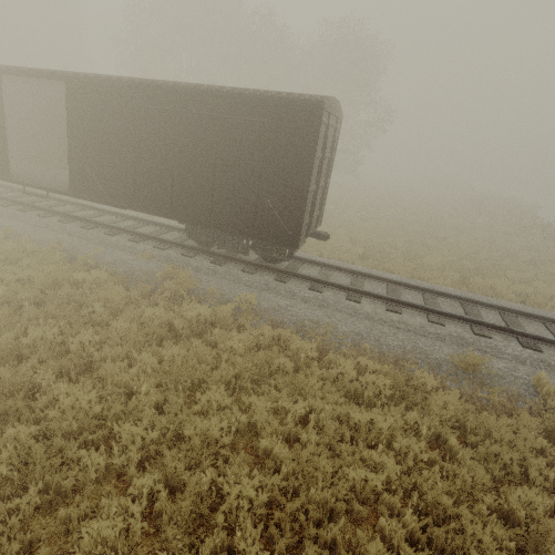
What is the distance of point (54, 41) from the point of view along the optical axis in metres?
33.5

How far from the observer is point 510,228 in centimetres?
2748

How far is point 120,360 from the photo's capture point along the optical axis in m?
6.59

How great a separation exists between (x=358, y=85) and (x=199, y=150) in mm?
23303

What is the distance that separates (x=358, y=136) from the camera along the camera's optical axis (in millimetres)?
31920

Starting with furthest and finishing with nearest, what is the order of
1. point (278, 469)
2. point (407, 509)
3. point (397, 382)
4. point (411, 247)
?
point (411, 247) → point (397, 382) → point (278, 469) → point (407, 509)

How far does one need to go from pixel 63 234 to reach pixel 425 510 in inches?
478

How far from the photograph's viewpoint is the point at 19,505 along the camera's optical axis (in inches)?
158

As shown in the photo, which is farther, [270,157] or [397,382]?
[270,157]

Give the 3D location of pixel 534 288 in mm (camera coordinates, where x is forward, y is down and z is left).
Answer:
(14437, 360, -9707)

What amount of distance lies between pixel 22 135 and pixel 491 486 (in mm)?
20000

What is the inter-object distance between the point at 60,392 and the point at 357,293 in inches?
296

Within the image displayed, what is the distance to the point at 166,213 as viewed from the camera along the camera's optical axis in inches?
408

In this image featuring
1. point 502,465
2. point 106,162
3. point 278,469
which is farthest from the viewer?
point 106,162

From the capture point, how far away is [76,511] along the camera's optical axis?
4.08 metres

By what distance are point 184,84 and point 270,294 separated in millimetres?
6141

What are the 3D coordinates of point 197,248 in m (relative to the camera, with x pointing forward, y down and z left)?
(11.21, -0.95, 2.60)

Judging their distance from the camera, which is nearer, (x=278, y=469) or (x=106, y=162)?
(x=278, y=469)

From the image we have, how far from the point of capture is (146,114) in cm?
953

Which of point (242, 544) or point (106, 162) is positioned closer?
point (242, 544)

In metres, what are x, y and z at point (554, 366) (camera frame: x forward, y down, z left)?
(8.54, 1.93, -6.09)

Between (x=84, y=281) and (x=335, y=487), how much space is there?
7938 millimetres
